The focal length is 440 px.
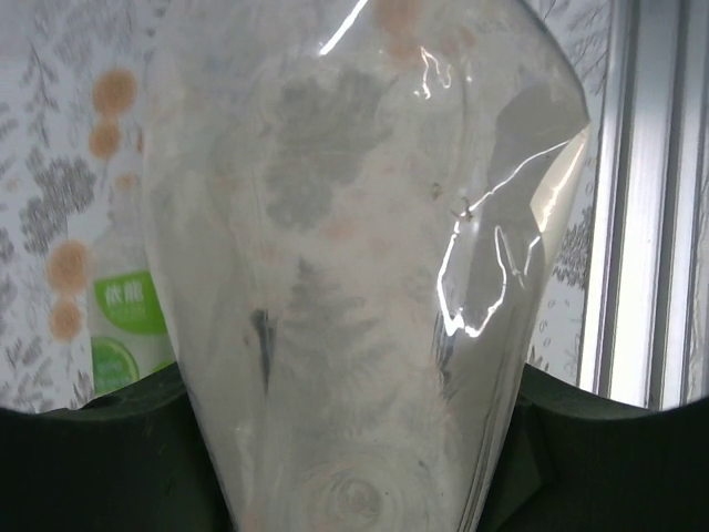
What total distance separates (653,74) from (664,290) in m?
0.14

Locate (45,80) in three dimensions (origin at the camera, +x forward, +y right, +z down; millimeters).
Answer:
(366, -260, -159)

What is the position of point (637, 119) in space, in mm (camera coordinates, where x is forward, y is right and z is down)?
(285, 190, -98)

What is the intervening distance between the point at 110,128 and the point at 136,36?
0.08 meters

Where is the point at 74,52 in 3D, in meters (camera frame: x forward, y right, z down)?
(0.365, -0.234, -0.182)

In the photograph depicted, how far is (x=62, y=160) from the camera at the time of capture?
1.162 ft

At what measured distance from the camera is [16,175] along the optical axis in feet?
1.18

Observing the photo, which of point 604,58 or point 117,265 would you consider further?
point 117,265

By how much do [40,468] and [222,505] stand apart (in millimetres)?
53

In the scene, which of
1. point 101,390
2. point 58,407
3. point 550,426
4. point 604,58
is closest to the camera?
point 550,426

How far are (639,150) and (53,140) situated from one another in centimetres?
44.5

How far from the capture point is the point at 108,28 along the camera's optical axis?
36.2cm

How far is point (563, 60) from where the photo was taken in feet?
0.97

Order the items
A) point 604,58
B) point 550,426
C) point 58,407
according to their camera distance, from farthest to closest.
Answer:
point 58,407 > point 604,58 > point 550,426

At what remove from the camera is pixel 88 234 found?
13.47 inches

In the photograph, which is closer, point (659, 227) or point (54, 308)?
point (659, 227)

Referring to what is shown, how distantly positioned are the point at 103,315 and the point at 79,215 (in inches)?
4.82

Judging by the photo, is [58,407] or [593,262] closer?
[593,262]

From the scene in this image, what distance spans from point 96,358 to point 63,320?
3.86 inches

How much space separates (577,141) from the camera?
0.29 metres

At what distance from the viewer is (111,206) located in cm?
34.1

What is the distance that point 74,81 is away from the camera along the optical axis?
361mm

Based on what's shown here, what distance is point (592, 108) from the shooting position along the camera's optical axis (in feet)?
0.95
